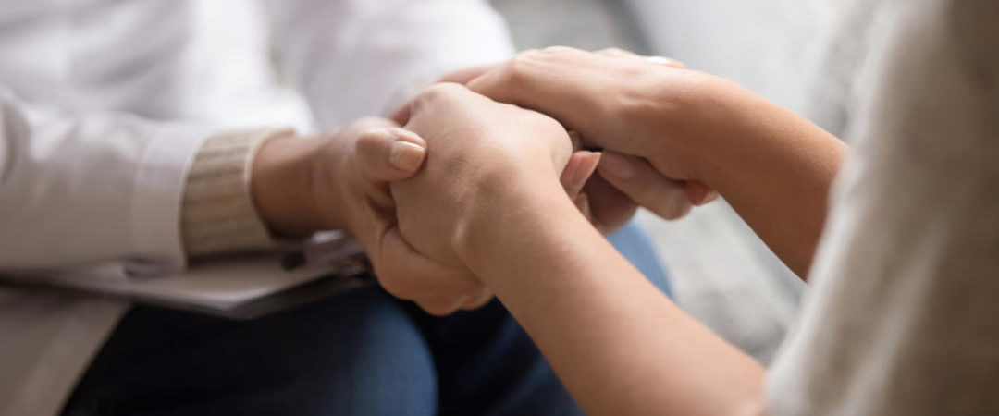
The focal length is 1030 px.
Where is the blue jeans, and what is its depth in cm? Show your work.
Position in the image: (334, 358)
Opposite edges: (79, 383), (663, 288)
Span in pixels = sqrt((663 - 79)**2 + (383 - 288)**2) = 592 px
True span ~ 34.2 cm
Depth = focal length * true span / span in pixels = 1030 * 34.2 / 592 = 59.5 cm
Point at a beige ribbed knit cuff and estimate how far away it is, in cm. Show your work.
Position in the image: (224, 196)
Opposite edges: (212, 253), (238, 130)
Span in pixels = sqrt((238 - 212)**2 + (253 - 130)**2) = 126 px
True span ~ 7.6 cm
Depth = focal length * true span / span in pixels = 1030 * 7.6 / 126 = 62.1 cm
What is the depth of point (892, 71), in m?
0.330
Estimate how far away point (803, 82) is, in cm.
82.4
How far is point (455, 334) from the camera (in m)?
0.646
